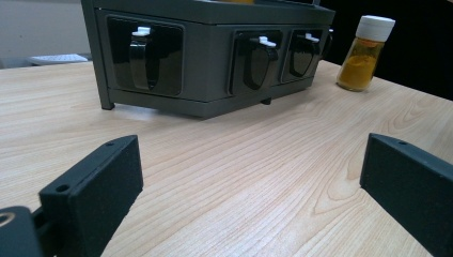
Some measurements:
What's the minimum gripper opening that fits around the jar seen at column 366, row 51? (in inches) ~2 in
